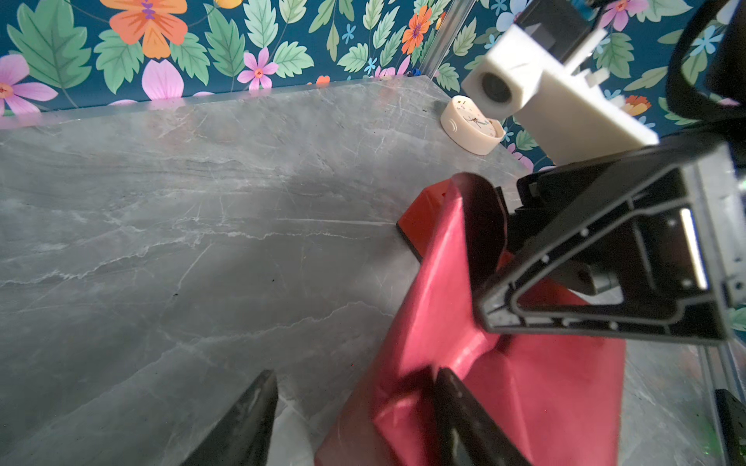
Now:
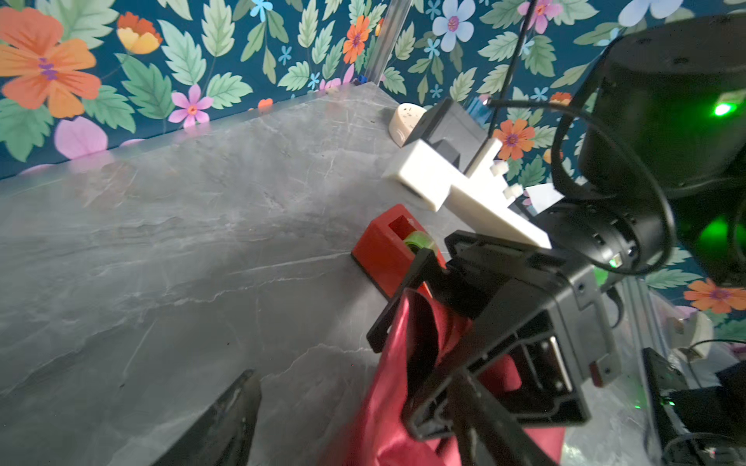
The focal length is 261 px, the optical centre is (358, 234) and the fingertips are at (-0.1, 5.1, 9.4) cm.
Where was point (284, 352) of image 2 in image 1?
[325, 300]
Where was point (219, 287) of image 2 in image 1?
[269, 229]
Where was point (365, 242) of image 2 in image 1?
[413, 209]
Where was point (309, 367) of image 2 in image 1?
[348, 320]
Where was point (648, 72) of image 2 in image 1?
out of view
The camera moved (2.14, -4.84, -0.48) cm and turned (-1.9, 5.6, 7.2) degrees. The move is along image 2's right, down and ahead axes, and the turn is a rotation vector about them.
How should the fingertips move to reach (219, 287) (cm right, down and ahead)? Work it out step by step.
In image 1: (269, 229)
Lens distortion: small, but non-square pixels can throw off triangulation
Depth ≈ 25.1 cm
Right of the camera ≈ -13.3 cm
Down from the camera ≈ 4.7 cm
Offset = (right, down, depth) − fingertips = (-13.3, 4.7, 25.1) − (-0.1, 5.1, 9.4) = (-13.2, -0.4, 15.7) cm
Between the fingers? no
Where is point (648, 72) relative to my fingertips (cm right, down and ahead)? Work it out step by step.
In image 1: out of view, so can't triangulate
Depth ≈ 11.6 cm
Right of the camera ≈ 12.9 cm
Down from the camera ≈ -6.8 cm
Offset = (right, down, depth) − fingertips = (12.9, -6.8, 11.6) − (-0.1, 5.1, 9.4) = (13.0, -11.9, 2.2) cm
Between the fingers? no
